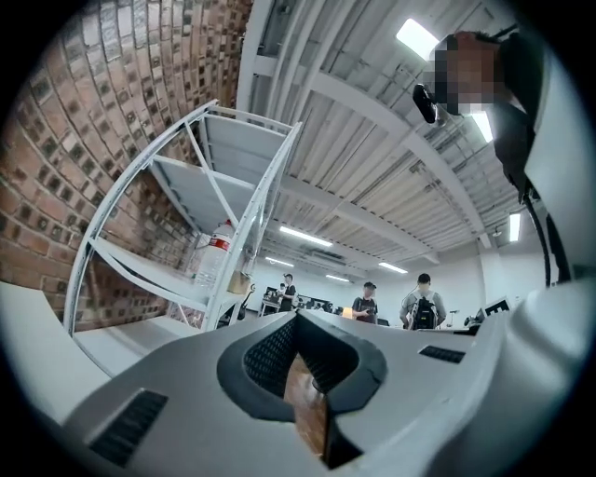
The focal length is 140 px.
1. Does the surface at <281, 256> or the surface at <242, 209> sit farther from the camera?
the surface at <281, 256>
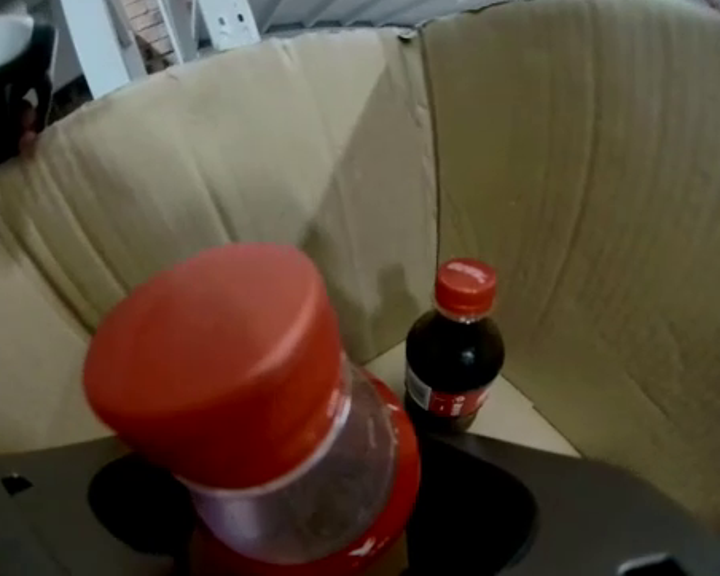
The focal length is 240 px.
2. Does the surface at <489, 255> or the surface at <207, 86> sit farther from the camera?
the surface at <489, 255>
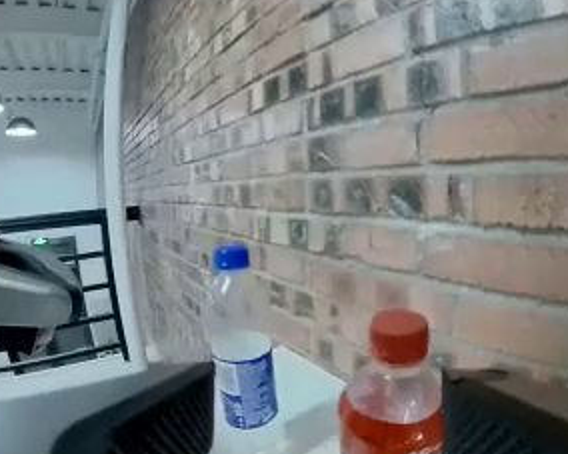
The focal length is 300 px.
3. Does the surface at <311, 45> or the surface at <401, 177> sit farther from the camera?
the surface at <311, 45>
